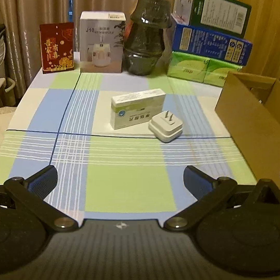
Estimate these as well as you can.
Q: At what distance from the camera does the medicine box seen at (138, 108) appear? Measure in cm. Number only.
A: 39.6
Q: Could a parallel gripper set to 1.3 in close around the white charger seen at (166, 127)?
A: no
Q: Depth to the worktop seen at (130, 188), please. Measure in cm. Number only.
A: 30.5
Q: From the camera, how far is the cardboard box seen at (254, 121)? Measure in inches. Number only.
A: 13.1
